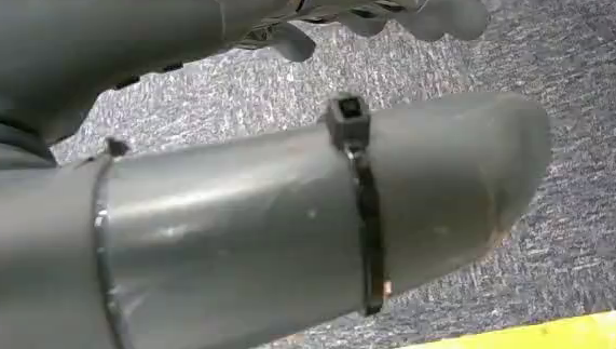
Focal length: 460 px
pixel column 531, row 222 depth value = 58 centimetres
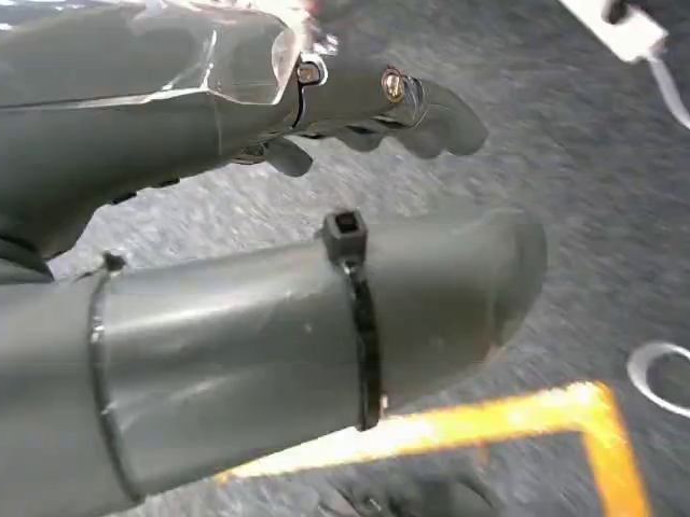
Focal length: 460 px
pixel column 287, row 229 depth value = 82 centimetres
